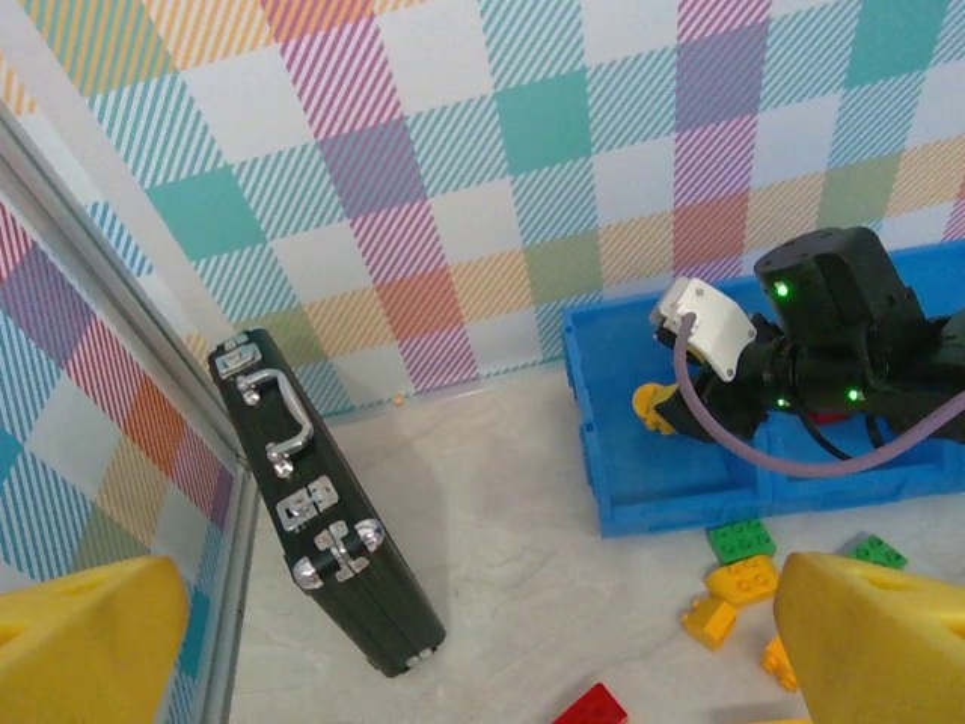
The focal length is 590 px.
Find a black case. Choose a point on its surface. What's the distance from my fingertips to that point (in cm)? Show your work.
Where the fingertips would meet: at (479, 588), depth ~ 9.3 cm
Black case: at (324, 515), depth ~ 40.7 cm
Forward = object depth - fingertip depth = 40.7 - 9.3 = 31.4 cm
Right of the fingertips ~ -10.3 cm
Down from the fingertips ~ 6.9 cm
Total distance = sqrt(forward**2 + right**2 + down**2) = sqrt(31.4**2 + (-10.3)**2 + 6.9**2) = 33.8 cm
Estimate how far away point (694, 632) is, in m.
0.492
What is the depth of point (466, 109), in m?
0.561
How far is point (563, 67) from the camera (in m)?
0.548
